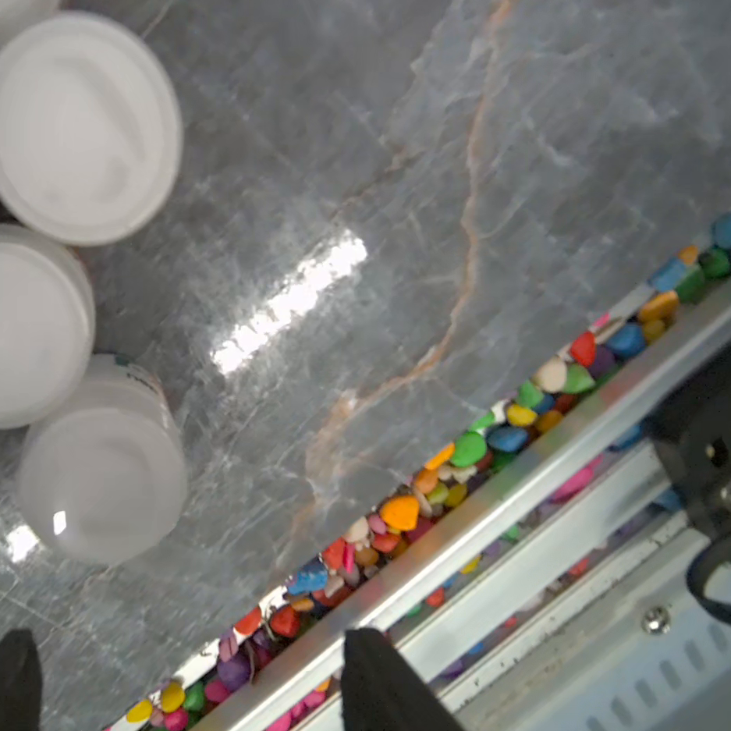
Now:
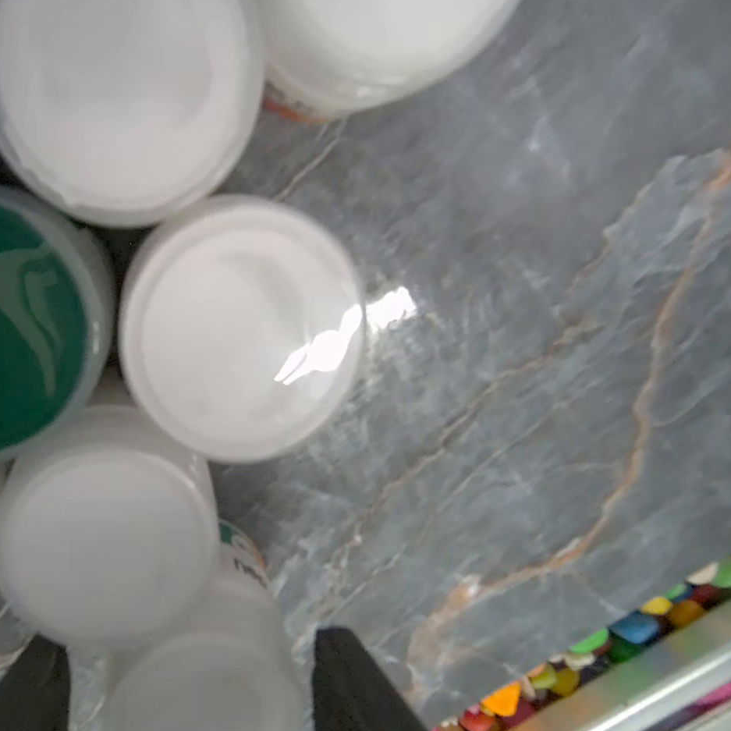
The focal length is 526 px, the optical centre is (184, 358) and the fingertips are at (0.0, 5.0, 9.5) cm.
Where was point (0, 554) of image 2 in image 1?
out of view
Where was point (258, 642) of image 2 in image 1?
[140, 414]
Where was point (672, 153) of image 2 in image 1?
out of view
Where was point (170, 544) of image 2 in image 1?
[48, 323]
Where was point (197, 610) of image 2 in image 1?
[85, 393]
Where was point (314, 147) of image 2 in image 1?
[153, 8]
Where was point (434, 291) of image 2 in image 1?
[275, 131]
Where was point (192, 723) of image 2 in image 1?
[91, 487]
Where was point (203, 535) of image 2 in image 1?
[76, 314]
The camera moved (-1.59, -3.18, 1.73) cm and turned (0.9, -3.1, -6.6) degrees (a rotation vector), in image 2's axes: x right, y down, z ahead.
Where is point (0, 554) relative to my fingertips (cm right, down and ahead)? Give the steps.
Match in image 1: out of view, so can't triangulate
Depth ≈ 7.5 cm
Right of the camera ≈ -2.6 cm
Down from the camera ≈ 2.6 cm
Offset = (right, down, depth) - fingertips = (-2.6, 2.6, 7.5) - (0.0, 5.0, 9.5) = (-2.6, -2.4, -2.0) cm
Would the fingertips close on that exact spot? no
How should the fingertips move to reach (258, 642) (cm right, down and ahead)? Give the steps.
Match in image 1: (140, 414)
Lens distortion: small
With the camera's turn undone = (140, 414) rotated by (-0.9, 3.1, 6.6) degrees = (162, 418)
Shift in y = 418 - 642 = -224 px
Pixels from centre = 418 - 358 = 60 px
Depth = (focal length × move down - pixels from centre × move ahead) / shift = (526 × (-3.18) - 60 × 1.73) / (-224) = (-1672.68 - 103.8) / (-224) = -1776.48 / (-224) = 7.9 cm
Right of the camera ≈ 1.1 cm
Down from the camera ≈ 4.0 cm
Offset = (right, down, depth) - fingertips = (1.1, 4.0, 7.9) - (0.0, 5.0, 9.5) = (1.1, -1.0, -1.6) cm
Would the fingertips close on that exact spot? maybe
